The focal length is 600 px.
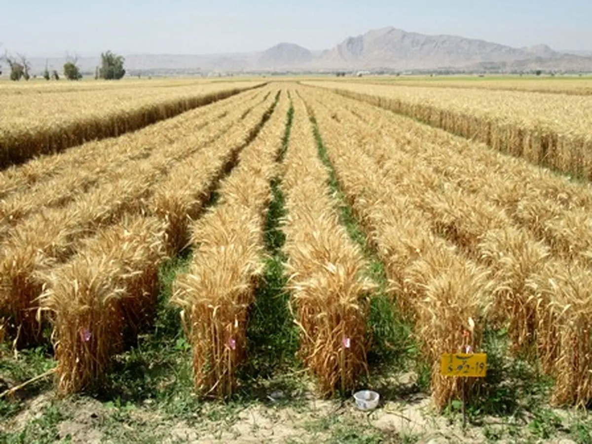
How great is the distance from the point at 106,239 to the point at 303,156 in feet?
31.3

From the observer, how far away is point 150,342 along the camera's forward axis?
6.91 m

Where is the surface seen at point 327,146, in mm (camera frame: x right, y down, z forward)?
(1111, -2685, 21328)

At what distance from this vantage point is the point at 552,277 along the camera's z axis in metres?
5.74

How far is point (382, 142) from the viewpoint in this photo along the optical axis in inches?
806

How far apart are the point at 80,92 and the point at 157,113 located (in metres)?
17.7

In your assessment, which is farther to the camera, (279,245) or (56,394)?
(279,245)

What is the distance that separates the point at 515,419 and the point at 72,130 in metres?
20.9

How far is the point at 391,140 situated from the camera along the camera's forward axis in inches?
834

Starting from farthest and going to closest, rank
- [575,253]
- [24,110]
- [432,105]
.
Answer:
[432,105] > [24,110] > [575,253]

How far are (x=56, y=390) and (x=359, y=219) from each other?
7382 millimetres

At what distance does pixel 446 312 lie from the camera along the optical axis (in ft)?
17.6

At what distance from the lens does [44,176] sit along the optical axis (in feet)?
47.6

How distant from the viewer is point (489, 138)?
2423cm

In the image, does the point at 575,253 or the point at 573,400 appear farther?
the point at 575,253

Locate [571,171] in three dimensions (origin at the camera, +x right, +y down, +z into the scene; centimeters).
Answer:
(812, -149, 1773)

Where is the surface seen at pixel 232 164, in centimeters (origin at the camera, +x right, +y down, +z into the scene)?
(-194, -174, 1823)

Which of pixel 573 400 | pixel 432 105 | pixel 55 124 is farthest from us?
pixel 432 105

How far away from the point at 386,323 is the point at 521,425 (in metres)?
2.20

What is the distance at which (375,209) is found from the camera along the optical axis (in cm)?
1036

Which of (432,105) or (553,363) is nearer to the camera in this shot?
(553,363)

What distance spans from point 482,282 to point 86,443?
380cm

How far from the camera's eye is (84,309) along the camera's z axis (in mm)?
5625
